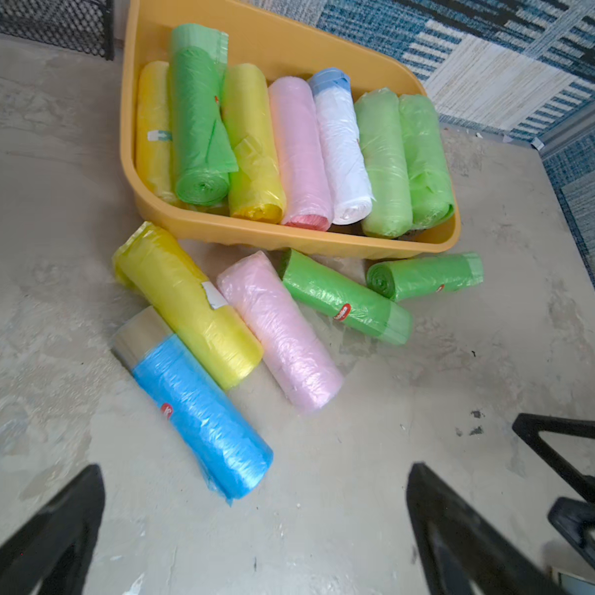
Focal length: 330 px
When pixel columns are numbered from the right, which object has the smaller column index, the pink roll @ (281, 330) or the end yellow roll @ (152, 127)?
the pink roll
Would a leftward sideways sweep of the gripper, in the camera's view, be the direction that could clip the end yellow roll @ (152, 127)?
yes
